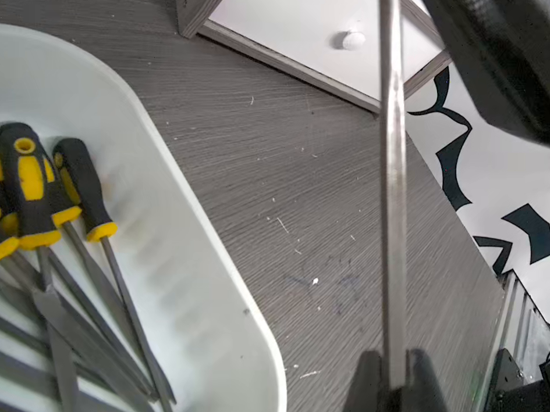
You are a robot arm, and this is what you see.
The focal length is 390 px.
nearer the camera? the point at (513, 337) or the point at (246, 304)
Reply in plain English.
Pretty sure it's the point at (246, 304).
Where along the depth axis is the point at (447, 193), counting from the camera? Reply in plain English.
Its depth is about 715 millimeters.
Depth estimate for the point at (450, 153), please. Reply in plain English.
Roughly 688 millimeters from the viewpoint.
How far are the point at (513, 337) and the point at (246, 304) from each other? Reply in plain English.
Roughly 537 millimeters in a straight line.
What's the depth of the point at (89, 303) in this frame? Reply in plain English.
The point at (89, 303) sits about 258 millimeters away.
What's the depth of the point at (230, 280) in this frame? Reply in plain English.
Its depth is about 240 millimeters.
